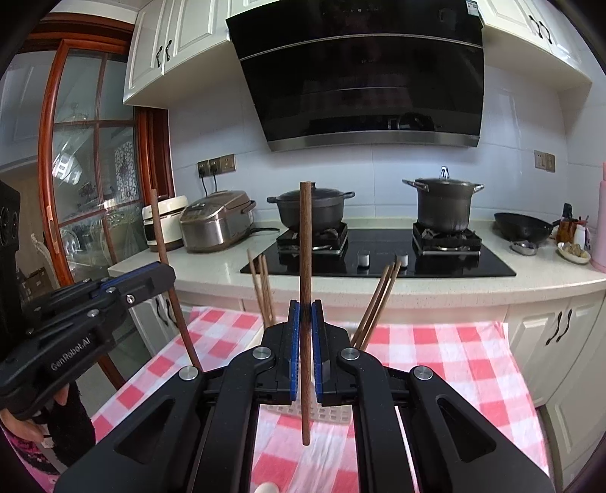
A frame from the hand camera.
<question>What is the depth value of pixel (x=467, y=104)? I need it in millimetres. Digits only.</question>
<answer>582</answer>
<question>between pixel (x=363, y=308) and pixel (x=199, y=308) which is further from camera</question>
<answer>pixel (x=199, y=308)</answer>
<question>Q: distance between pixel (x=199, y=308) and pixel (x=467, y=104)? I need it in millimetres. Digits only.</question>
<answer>1190</answer>
